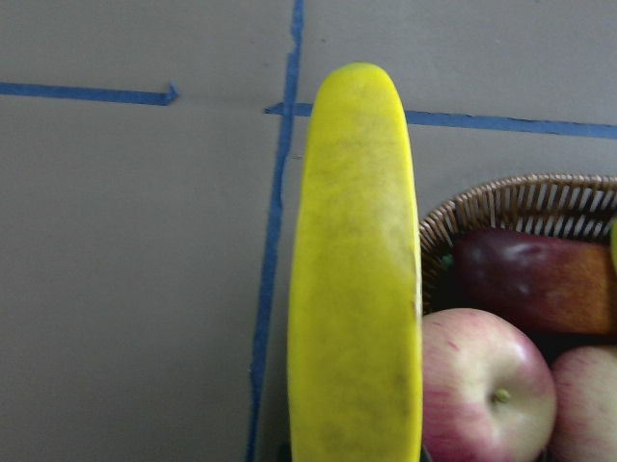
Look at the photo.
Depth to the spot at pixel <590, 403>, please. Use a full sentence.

Along the camera's viewing axis, the spot at pixel <590, 403> is 21.7 centimetres out.

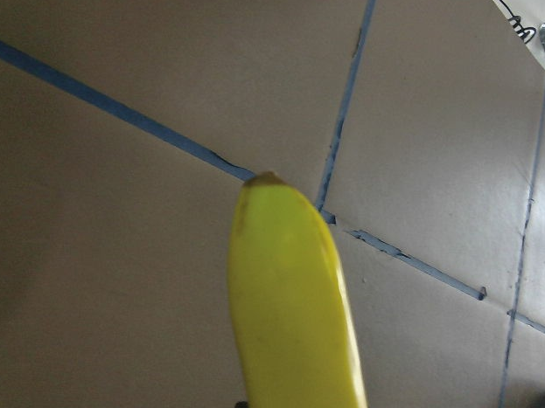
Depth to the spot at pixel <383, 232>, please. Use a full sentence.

Along the camera's viewing axis, the spot at pixel <383, 232> is 42.0 centimetres out.

